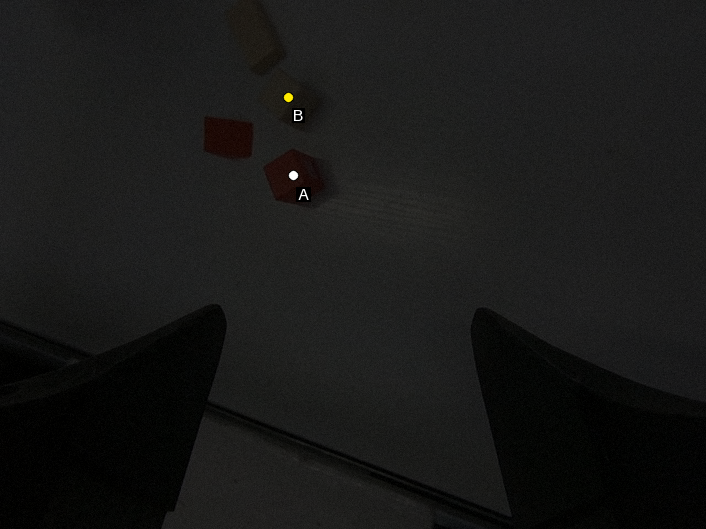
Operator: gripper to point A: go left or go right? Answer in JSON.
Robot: {"result": "left"}
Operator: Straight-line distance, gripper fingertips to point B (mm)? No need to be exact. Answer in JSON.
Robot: {"result_mm": 225}
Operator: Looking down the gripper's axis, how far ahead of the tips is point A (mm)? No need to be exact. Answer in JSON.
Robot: {"result_mm": 169}
